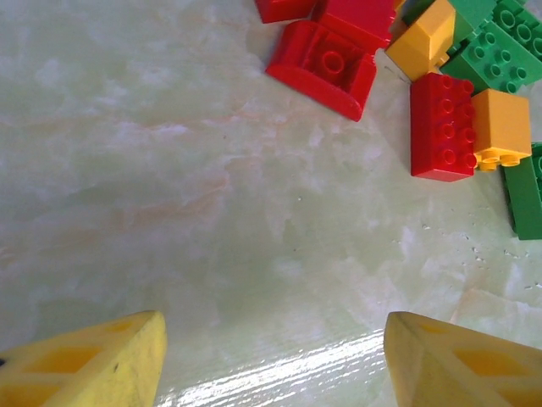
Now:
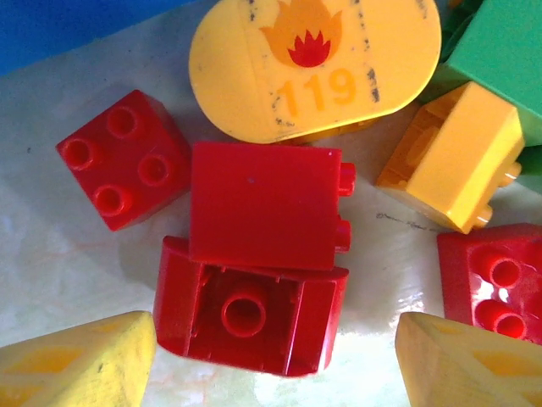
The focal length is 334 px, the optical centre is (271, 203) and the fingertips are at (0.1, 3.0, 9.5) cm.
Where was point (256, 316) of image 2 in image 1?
[338, 65]
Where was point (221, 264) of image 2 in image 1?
[329, 30]
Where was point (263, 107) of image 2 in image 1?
out of view
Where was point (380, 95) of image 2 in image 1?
out of view
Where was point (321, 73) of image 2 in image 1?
out of view
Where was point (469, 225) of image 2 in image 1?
[434, 61]
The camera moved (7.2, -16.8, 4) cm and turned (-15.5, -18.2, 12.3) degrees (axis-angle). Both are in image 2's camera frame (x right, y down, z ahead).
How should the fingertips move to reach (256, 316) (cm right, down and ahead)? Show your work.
In image 1: (338, 65)
Lens distortion: small
Corrected for the turn = (338, 65) rotated by (15.5, 18.2, -12.3) degrees = (431, -114)
Shift in y = -114 - 316 = -430 px
Pixels from centre = -114 - 203 = -317 px
Depth = (focal length · move down - pixels from centre · move ahead) / shift = (334 · (-16.8) - (-317) · 4) / (-430) = (-5611.2 - (-1268)) / (-430) = -4343.2 / (-430) = 10.1 cm
Right of the camera = (x - centre x) · depth / focal length = (256 - 271) · 10.1 / 334 = -0.5 cm
Down from the camera = (y - centre y) · depth / focal length = (316 - 203) · 10.1 / 334 = 3.4 cm
Offset = (right, down, depth) - fingertips = (-0.5, 3.4, 10.1) - (0.1, 3.0, 9.5) = (-0.6, 0.4, 0.6) cm
Between the fingers? yes
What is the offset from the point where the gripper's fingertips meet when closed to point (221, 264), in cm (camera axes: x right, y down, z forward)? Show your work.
In image 1: (329, 30)
Lens distortion: small
Corrected for the turn = (329, 30) rotated by (15.5, 18.2, -12.3) degrees = (411, -163)
Shift in y = -163 - 264 = -427 px
Pixels from centre = -163 - 203 = -366 px
Depth = (focal length · move down - pixels from centre · move ahead) / shift = (334 · (-16.8) - (-366) · 4) / (-427) = (-5611.2 - (-1464)) / (-427) = -4147.2 / (-427) = 9.7 cm
Right of the camera = (x - centre x) · depth / focal length = (221 - 271) · 9.7 / 334 = -1.5 cm
Down from the camera = (y - centre y) · depth / focal length = (264 - 203) · 9.7 / 334 = 1.8 cm
Offset = (right, down, depth) - fingertips = (-1.5, 1.8, 9.7) - (0.1, 3.0, 9.5) = (-1.6, -1.2, 0.2) cm
Between the fingers? maybe
